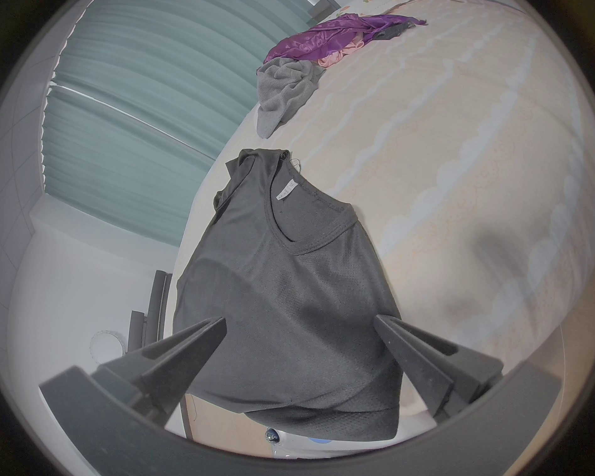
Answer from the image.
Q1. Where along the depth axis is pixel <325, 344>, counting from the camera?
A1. I'd say 9.8cm.

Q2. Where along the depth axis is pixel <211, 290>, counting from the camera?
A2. I'd say 27.4cm.

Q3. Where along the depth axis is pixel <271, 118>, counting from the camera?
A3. I'd say 32.2cm.

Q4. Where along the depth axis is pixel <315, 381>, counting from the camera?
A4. I'd say 9.1cm.

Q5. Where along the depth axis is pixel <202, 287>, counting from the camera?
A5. I'd say 31.8cm.

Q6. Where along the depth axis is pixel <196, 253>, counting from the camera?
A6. I'd say 44.6cm.

